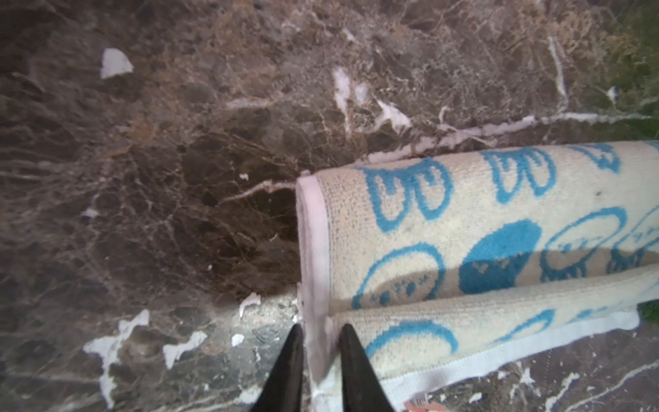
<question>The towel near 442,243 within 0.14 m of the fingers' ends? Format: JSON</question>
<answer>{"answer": true}</answer>
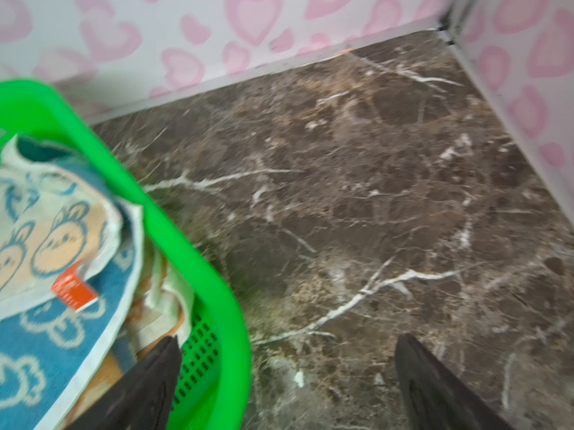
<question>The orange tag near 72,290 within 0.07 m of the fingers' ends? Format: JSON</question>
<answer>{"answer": false}</answer>
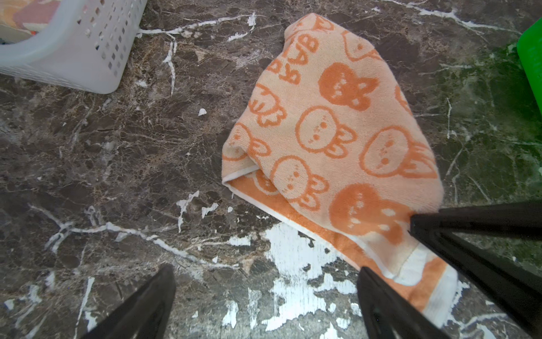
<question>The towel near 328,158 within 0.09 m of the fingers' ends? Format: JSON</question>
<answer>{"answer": false}</answer>
